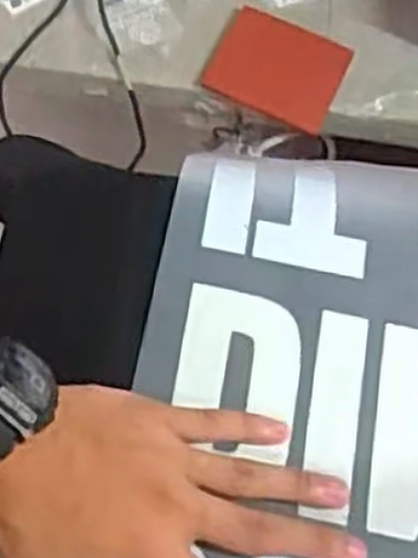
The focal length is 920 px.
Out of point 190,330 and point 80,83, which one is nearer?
point 190,330

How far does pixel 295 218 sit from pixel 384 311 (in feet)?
0.216

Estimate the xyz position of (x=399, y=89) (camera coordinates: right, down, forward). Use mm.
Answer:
(139, -138, 674)

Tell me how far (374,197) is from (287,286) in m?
0.085

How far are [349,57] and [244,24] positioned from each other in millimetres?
82

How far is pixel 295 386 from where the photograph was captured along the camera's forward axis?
0.481 metres

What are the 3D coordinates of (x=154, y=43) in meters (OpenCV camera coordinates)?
(-0.040, -0.177, 0.679)

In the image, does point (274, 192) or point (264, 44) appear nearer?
point (274, 192)

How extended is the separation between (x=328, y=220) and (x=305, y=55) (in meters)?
0.211

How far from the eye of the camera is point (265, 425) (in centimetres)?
47.0

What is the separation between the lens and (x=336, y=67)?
0.675 m

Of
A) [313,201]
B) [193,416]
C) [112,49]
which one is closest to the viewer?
[193,416]

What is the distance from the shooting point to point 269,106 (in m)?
0.662

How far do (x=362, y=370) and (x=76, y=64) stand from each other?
1.056ft

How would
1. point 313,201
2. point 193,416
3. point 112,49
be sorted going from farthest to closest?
point 112,49 > point 313,201 > point 193,416

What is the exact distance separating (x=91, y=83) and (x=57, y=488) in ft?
1.162

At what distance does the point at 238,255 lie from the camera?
0.493 meters

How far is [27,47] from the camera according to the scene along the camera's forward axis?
0.664 metres

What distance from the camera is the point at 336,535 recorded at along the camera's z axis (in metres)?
0.454

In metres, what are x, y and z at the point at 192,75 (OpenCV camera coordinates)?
(-0.012, -0.149, 0.670)

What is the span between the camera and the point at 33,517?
0.412 meters

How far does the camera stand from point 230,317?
486 millimetres

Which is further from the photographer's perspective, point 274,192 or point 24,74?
point 24,74
